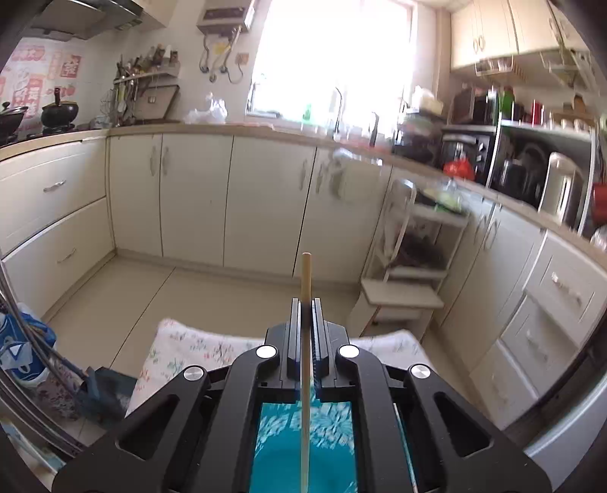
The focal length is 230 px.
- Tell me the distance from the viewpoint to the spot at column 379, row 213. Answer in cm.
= 108.8
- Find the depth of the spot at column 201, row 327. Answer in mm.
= 893
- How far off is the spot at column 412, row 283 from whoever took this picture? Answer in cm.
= 99.4
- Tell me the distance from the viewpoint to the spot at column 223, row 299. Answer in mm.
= 1076
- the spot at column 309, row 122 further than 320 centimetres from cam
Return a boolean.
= False
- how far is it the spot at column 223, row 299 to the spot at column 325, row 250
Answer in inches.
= 22.2
